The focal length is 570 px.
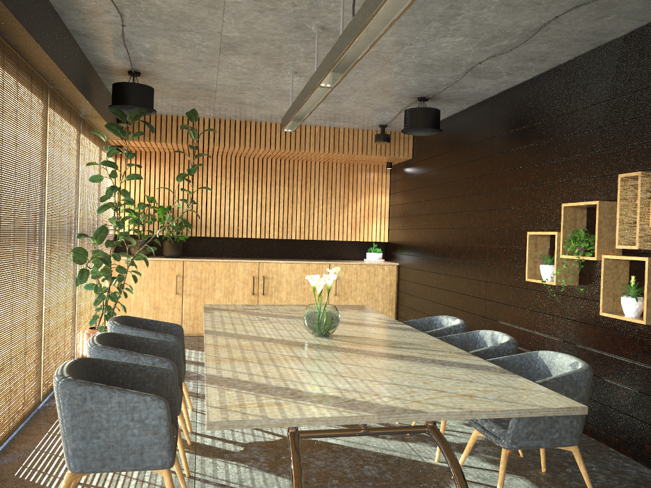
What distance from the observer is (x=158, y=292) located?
9.21 meters

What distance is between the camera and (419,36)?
4989mm

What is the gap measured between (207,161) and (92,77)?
3.95 metres

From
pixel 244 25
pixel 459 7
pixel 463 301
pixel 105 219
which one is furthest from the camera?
pixel 105 219

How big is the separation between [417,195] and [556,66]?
3811 millimetres

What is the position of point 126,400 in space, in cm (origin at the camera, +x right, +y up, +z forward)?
(-105, -83, 300)

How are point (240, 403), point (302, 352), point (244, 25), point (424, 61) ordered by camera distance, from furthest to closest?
point (424, 61) > point (244, 25) > point (302, 352) > point (240, 403)

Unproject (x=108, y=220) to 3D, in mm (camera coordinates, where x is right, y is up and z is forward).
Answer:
(-3457, 366, 9034)

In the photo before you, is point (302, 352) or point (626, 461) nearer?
point (302, 352)

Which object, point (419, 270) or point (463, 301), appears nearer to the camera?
point (463, 301)

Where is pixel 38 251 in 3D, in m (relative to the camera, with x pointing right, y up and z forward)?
(-2.73, -0.07, 5.41)

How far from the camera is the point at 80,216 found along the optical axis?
6946mm

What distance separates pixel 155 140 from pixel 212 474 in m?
6.01

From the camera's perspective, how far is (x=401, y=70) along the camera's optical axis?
5.99 meters

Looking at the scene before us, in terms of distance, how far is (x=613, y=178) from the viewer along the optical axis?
4.85 metres

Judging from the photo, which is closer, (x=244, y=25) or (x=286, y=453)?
(x=286, y=453)

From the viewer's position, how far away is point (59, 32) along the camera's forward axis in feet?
15.7

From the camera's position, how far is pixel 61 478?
390 centimetres

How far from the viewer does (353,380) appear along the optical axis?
3.11 m

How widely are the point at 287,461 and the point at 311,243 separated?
6.47 meters

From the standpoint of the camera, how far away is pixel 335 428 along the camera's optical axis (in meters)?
5.08

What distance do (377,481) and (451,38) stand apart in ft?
12.2

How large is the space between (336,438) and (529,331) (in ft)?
8.22
